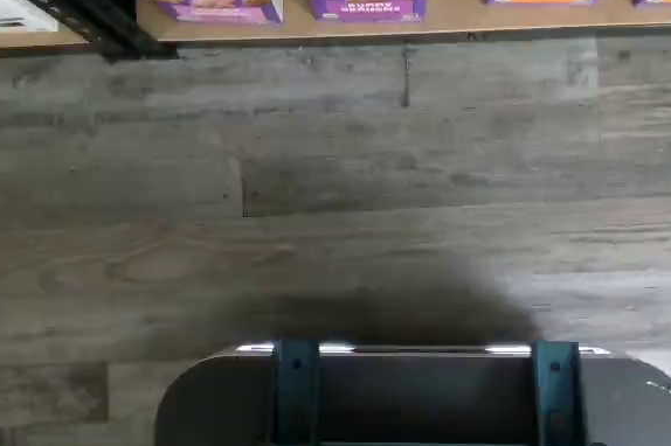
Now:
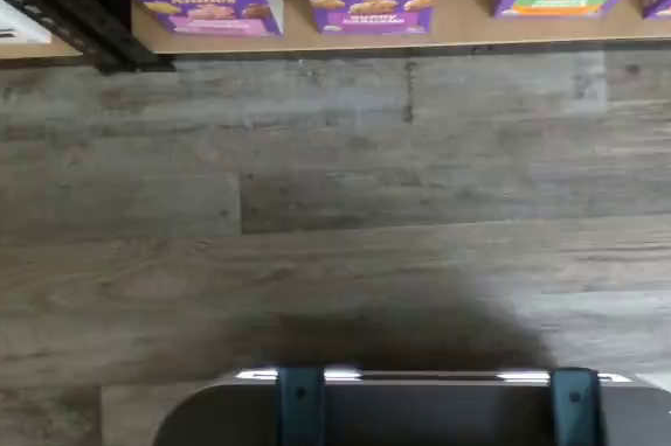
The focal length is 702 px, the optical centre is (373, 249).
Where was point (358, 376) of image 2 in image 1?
[351, 349]
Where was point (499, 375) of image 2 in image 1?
[486, 348]
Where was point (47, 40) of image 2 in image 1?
[54, 28]
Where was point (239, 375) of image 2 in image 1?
[238, 348]
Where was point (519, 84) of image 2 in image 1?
[513, 71]
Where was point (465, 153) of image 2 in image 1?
[460, 138]
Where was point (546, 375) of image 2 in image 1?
[529, 347]
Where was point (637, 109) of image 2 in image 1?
[628, 94]
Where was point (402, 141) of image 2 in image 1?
[399, 127]
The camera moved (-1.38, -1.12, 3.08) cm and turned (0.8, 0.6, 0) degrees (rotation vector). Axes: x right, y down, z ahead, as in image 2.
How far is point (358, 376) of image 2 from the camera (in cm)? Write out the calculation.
Same point in image 1: (351, 349)
Lens distortion: small
Corrected for the turn = (351, 349) rotated by (-0.8, -0.6, 0) degrees = (344, 359)
Shift in y = 359 - 376 = -17 px
Pixels from centre = 359 - 249 = 110 px
Depth = (focal length · move down - pixels from centre · move ahead) / shift = (702 · (-1.12) - 110 · 3.08) / (-17) = (-786.24 - 338.8) / (-17) = -1125.04 / (-17) = 66.2 cm
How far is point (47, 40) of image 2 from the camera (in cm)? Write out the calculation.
Same point in image 1: (54, 28)
Lens distortion: small
Corrected for the turn = (54, 28) rotated by (-0.8, -0.6, 0) degrees = (46, 38)
Shift in y = 38 - 40 = -2 px, too small to triangulate
Depth ≈ 89.2 cm
